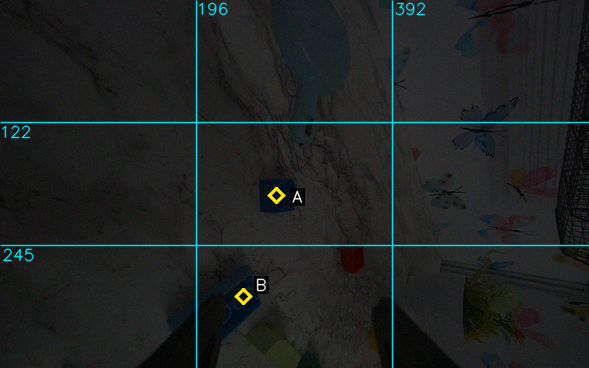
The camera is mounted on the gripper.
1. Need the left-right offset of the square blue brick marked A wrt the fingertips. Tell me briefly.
2.0 centimeters to the left or so.
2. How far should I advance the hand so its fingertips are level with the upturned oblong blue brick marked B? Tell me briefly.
Close to 5.2 centimeters.
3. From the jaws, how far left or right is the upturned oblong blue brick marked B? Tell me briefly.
Estimate: 4.5 centimeters to the left.
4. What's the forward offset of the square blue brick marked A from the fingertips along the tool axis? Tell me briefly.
That'd be 11.6 centimeters.
